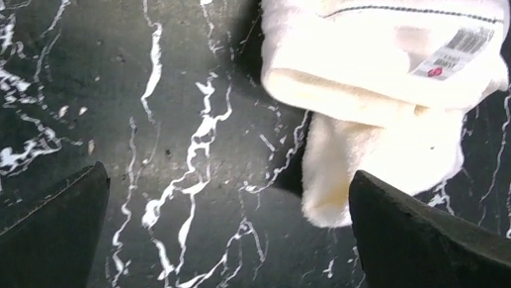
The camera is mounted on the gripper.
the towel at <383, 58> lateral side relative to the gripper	Right.
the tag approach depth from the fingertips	10.9 cm.
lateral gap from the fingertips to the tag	Right 13.4 cm.
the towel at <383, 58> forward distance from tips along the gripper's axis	11.3 cm.
